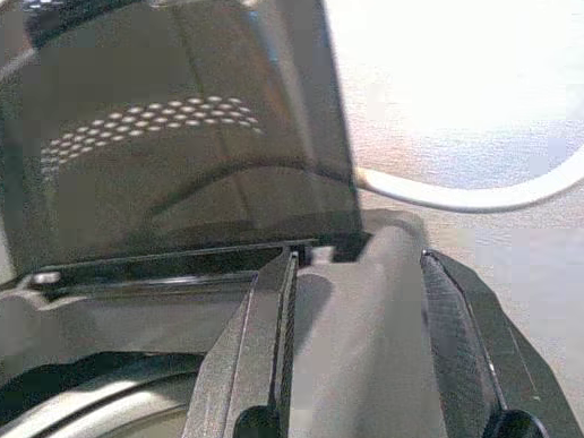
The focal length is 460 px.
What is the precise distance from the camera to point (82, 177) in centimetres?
47.8

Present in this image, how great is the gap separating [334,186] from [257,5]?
0.147 meters

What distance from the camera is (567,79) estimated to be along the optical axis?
0.428m

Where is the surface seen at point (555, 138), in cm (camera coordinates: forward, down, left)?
(44.6, -8.1, -26.6)

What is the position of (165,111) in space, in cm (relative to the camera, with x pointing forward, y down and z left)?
(41.5, -9.7, 11.3)

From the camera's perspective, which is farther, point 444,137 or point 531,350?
point 444,137

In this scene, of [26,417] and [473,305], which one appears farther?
[26,417]

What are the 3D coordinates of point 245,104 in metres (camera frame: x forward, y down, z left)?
(0.375, -0.094, 0.038)

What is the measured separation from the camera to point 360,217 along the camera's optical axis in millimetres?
363

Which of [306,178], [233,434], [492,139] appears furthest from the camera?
[492,139]

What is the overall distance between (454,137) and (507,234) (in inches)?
4.74

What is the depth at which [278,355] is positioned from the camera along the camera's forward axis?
78mm

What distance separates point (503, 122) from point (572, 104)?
0.212 ft

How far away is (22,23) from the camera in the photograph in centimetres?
41.1

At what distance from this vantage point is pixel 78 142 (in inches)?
18.11

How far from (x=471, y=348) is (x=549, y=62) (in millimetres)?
454

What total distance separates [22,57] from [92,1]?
0.106 m

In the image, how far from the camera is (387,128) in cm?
51.4

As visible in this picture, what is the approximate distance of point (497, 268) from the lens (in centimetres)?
49.6

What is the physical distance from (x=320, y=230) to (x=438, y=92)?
225mm

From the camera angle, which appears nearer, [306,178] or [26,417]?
[306,178]

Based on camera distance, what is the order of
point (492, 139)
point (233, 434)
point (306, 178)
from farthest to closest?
1. point (492, 139)
2. point (306, 178)
3. point (233, 434)

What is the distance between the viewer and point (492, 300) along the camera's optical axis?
3.41 inches
